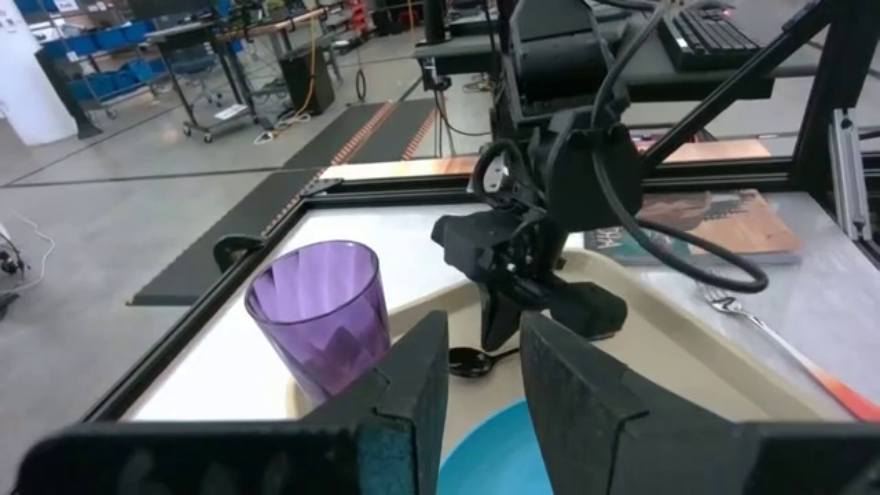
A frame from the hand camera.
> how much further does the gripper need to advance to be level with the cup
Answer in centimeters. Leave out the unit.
22.6
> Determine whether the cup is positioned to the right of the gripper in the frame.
No.
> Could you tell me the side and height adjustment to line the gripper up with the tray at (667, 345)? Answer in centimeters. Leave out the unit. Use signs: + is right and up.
19.3, -16.3
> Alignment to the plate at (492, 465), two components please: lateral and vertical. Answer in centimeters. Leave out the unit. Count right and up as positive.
2.5, -19.9
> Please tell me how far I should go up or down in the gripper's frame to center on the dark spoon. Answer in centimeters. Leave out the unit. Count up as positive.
-18.5
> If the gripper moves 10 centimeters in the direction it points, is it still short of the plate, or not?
Yes.
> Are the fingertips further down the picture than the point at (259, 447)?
No.
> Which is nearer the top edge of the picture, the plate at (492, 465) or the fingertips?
The fingertips.
